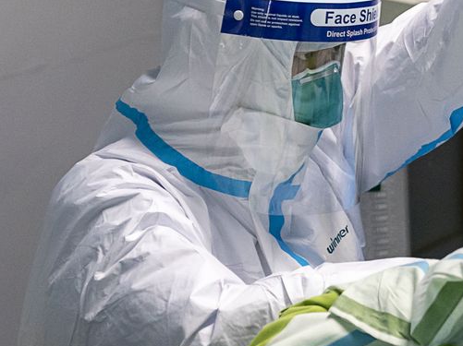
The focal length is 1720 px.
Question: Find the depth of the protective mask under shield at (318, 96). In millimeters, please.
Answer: 2720 millimeters

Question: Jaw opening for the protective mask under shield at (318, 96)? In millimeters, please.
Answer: 99 millimeters

